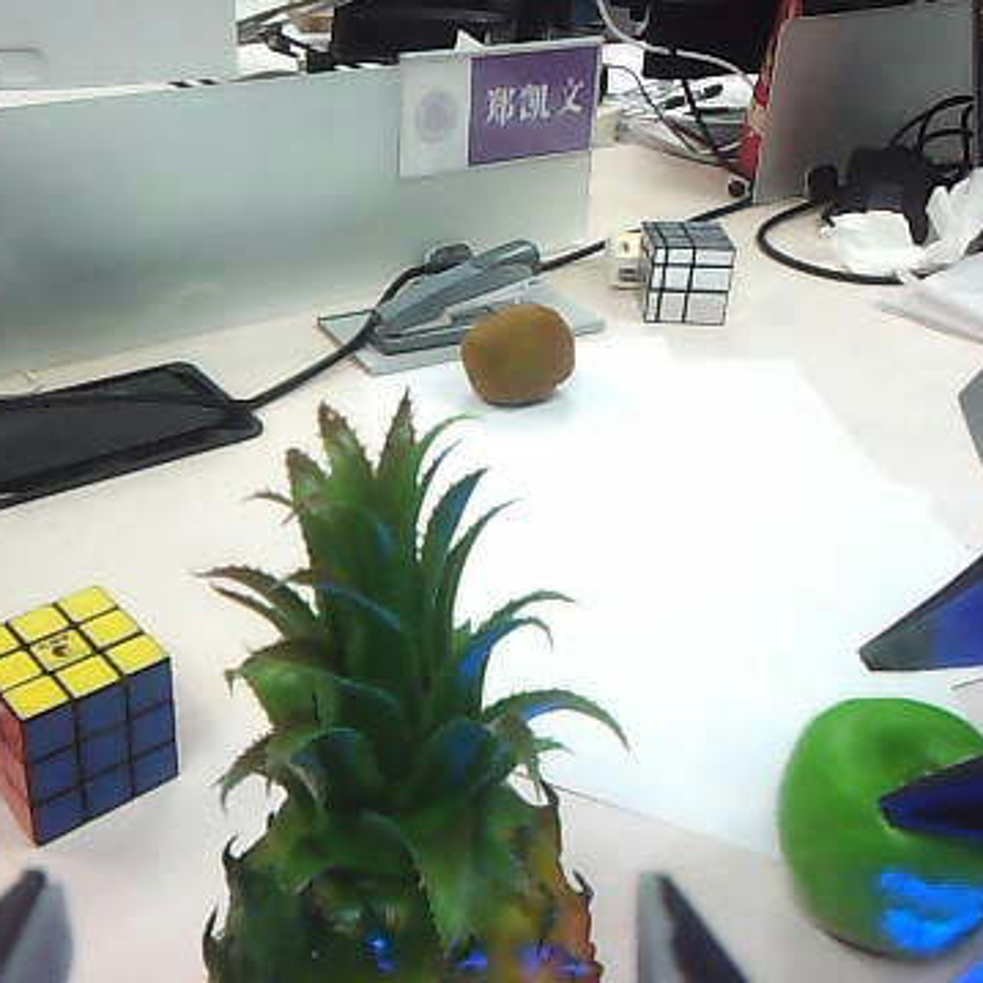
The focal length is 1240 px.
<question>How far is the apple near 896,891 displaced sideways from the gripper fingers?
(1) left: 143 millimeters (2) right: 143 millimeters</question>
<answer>2</answer>
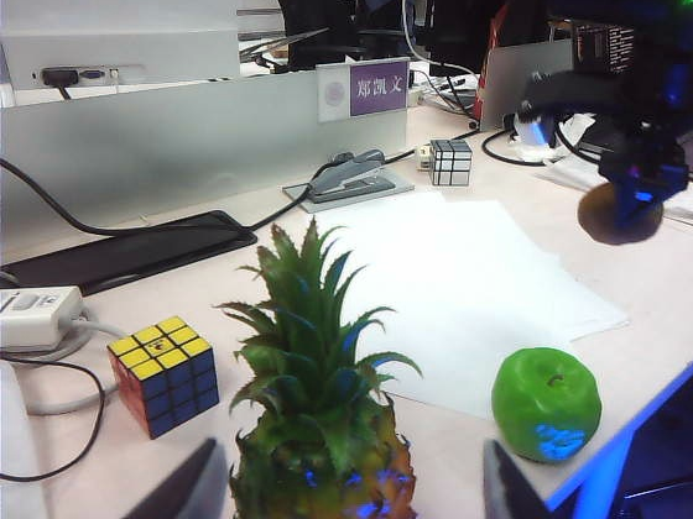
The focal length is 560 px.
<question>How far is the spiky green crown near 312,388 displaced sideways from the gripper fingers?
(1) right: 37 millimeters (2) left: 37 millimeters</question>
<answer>2</answer>
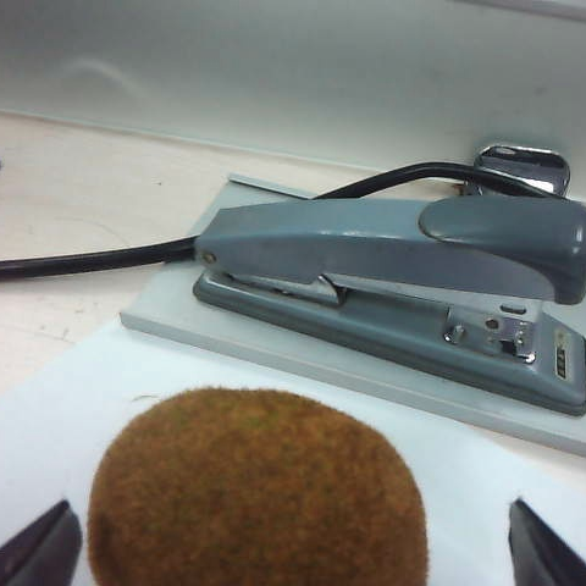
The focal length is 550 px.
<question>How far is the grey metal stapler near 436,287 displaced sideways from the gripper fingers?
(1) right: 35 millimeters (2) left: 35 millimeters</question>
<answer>1</answer>
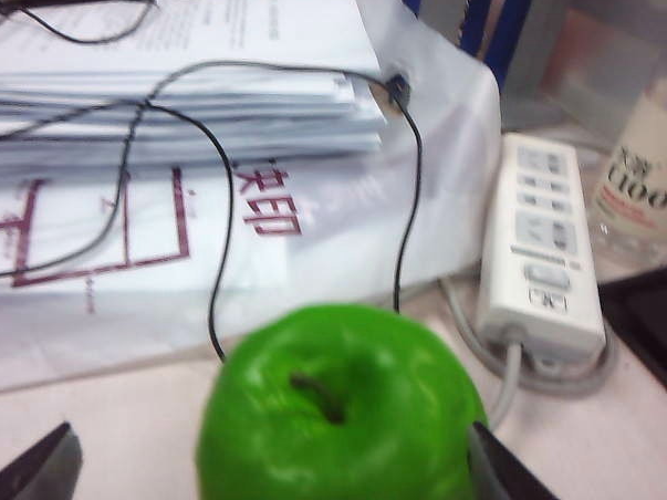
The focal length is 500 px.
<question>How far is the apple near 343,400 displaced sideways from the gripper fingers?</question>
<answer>right: 14 millimeters</answer>
